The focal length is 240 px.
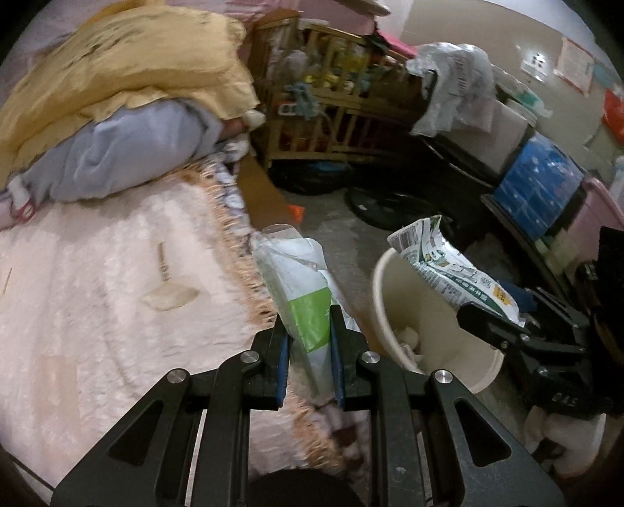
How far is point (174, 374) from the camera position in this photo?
66 mm

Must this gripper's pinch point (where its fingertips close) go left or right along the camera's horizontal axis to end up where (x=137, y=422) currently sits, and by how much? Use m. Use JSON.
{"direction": "left", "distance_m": 0.049}

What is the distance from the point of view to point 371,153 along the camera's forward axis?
1.184 meters

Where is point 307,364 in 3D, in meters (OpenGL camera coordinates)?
(-0.001, -0.046, -0.094)

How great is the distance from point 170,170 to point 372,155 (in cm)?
110.6

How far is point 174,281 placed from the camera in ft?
0.786

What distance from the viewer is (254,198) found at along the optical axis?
0.372 m

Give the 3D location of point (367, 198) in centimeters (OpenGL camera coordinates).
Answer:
(31.9, 30.1, -124.4)

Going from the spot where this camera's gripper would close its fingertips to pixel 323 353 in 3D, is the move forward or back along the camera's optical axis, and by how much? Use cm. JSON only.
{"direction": "back", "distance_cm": 3.6}

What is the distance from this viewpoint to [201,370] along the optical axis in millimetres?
180

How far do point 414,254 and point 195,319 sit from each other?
0.670ft

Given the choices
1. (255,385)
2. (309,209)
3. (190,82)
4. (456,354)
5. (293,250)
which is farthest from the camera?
(309,209)

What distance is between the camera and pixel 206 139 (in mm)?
342

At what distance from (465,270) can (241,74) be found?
1.522 ft

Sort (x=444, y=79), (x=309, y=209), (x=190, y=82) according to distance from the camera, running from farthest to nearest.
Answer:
(x=309, y=209), (x=444, y=79), (x=190, y=82)

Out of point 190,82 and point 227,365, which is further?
point 190,82

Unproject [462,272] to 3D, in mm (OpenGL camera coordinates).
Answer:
(111, -13, -149)

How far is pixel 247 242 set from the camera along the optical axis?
0.289 metres

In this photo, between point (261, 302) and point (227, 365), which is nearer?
point (227, 365)

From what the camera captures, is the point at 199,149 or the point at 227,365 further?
the point at 199,149

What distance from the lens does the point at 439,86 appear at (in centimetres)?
65.2

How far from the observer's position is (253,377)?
73mm

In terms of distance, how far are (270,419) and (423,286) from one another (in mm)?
394

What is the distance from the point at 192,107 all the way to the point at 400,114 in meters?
1.111

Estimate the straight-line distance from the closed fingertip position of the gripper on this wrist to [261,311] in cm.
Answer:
10.9

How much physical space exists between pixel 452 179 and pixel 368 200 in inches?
19.97

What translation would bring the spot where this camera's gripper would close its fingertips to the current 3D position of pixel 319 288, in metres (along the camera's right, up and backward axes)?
(0.005, 0.020, 0.026)
